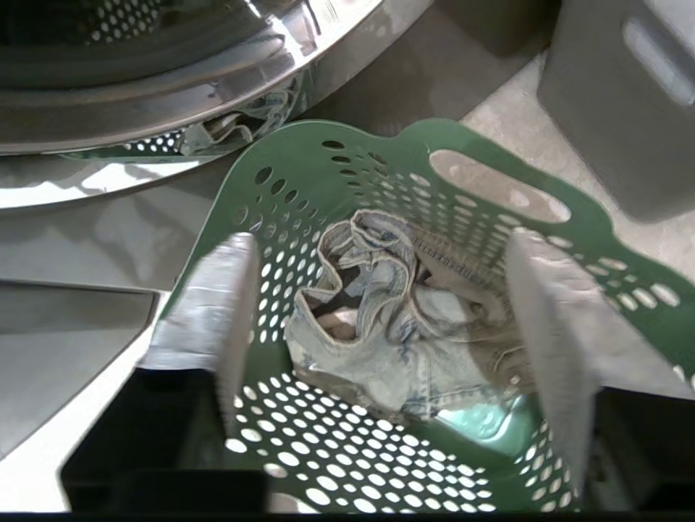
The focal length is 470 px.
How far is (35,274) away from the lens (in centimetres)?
39.5

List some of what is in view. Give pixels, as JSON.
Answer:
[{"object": "grey-green denim garment", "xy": [385, 319]}]

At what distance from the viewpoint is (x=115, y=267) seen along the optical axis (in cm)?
46.7

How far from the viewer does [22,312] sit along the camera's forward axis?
49.6cm

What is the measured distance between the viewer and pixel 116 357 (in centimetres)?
72.6
